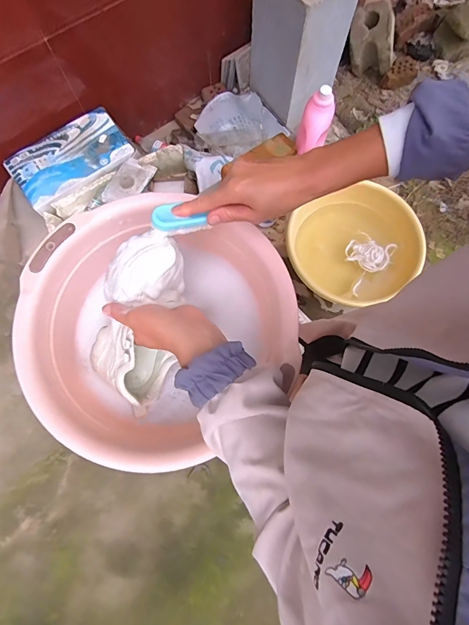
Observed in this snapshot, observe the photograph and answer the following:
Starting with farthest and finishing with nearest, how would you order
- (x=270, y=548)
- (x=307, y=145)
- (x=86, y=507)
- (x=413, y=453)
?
1. (x=86, y=507)
2. (x=307, y=145)
3. (x=270, y=548)
4. (x=413, y=453)

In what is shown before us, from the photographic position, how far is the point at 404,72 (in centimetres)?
165.2

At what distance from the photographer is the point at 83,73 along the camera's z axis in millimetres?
1332

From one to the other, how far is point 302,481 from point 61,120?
155.7cm

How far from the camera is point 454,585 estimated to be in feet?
0.52

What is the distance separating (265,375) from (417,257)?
0.83m

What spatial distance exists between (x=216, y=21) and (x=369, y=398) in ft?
5.45

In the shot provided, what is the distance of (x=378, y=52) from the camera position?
5.222ft

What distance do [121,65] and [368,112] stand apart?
3.721 ft

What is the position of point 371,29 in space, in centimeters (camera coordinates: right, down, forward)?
(64.0, -132.1, 156.9)

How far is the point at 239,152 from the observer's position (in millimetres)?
1536

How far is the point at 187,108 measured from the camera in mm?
1584

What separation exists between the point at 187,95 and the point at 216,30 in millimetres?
278

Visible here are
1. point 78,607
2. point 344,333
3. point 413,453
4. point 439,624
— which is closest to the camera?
point 439,624

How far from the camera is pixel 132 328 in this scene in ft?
1.39

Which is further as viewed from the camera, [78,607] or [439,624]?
[78,607]

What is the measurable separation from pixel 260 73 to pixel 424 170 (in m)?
1.43

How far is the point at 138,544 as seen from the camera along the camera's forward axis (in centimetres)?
127.8

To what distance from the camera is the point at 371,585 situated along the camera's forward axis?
200 mm

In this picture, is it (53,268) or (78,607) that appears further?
(78,607)

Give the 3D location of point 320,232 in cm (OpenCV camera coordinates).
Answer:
(24.8, -23.5, 101.2)

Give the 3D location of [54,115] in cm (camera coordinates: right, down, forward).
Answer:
(-69.6, -76.7, 133.5)

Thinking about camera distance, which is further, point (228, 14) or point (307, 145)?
point (228, 14)
